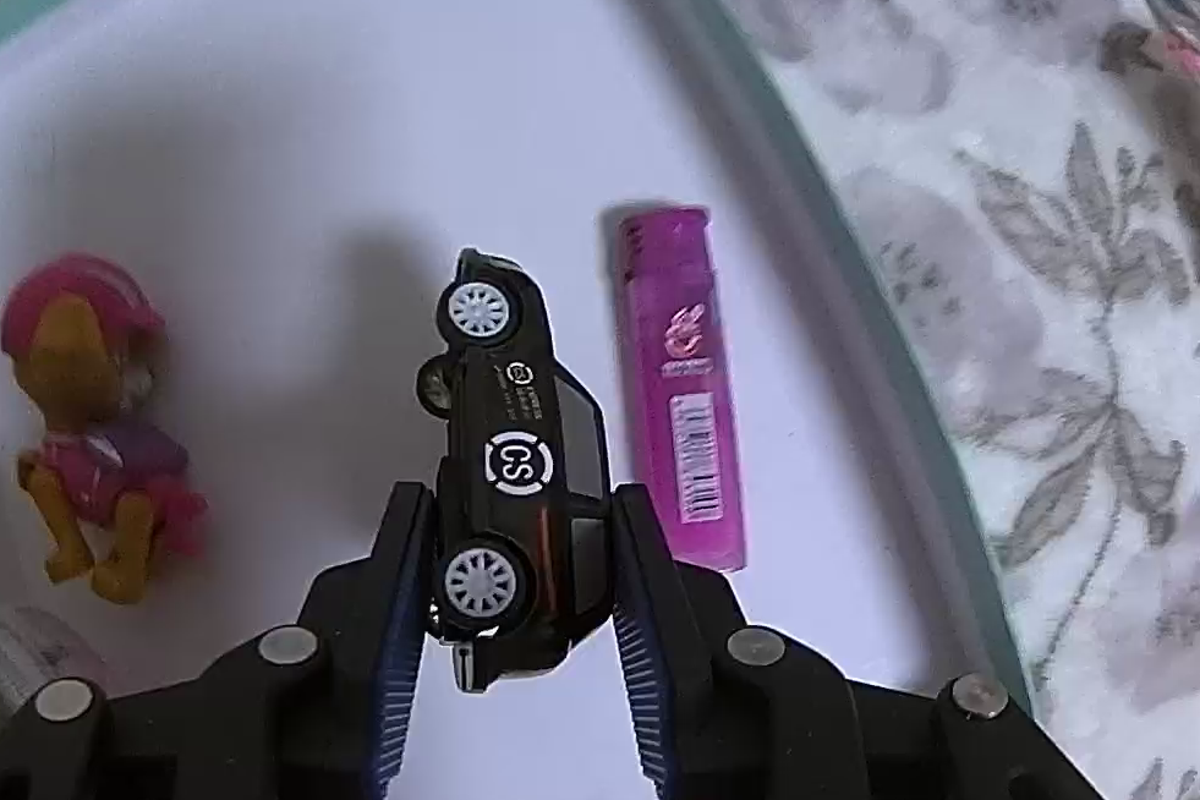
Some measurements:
### Quick check: width of the black toy car near (521, 480), in mm?
27 millimetres

### checking depth order, the tray near (426, 27) or the pink lighter near (670, 359) nearer the camera?
The pink lighter

### Tell me how long the black toy car near (521, 480) is, end to end. (in mm)
65 millimetres

